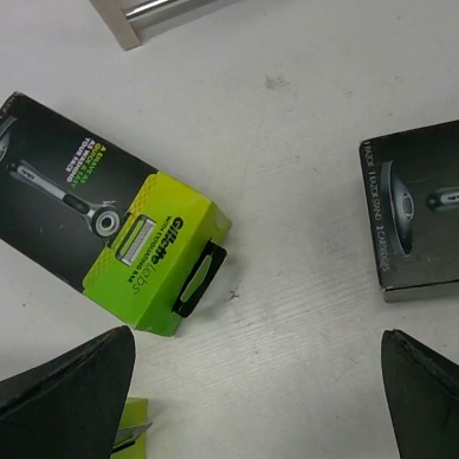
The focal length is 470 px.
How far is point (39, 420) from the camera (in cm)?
8.9
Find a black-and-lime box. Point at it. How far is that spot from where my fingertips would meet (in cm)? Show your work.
Where the fingertips would meet: at (258, 336), depth ≈ 14.9 cm
Black-and-lime box: at (123, 231), depth ≈ 30.6 cm
Forward = object depth − fingertip depth = 30.6 − 14.9 = 15.7 cm
Right of the fingertips ≈ -9.4 cm
Down from the fingertips ≈ -5.1 cm
Distance = √(forward² + right² + down²) = √(15.7² + (-9.4)² + (-5.1)²) = 19.0 cm
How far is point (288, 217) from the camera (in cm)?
34.5
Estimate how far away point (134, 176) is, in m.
0.310
